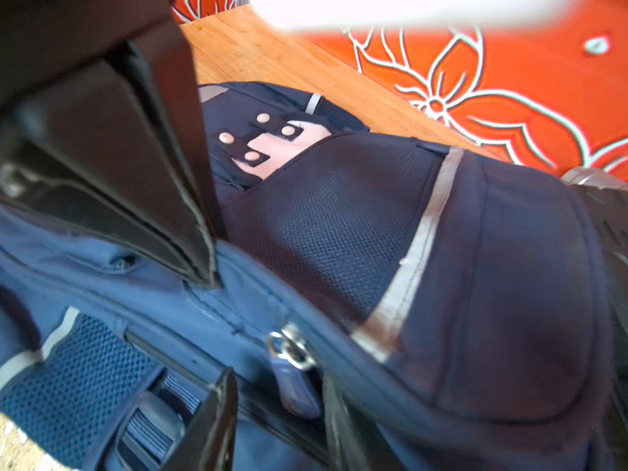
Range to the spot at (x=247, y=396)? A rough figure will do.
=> From where the picture was taken, the spot at (x=247, y=396) is about 10 centimetres away.
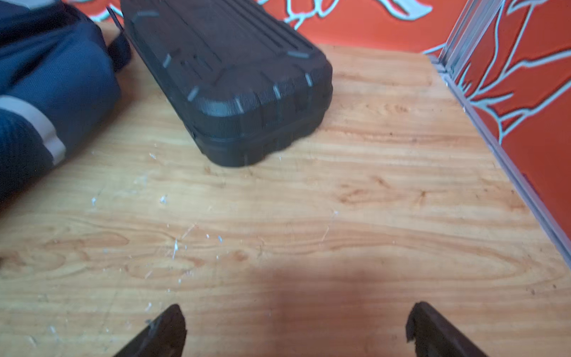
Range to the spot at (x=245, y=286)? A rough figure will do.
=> From where the picture was taken, the spot at (x=245, y=286) is about 16 centimetres away.
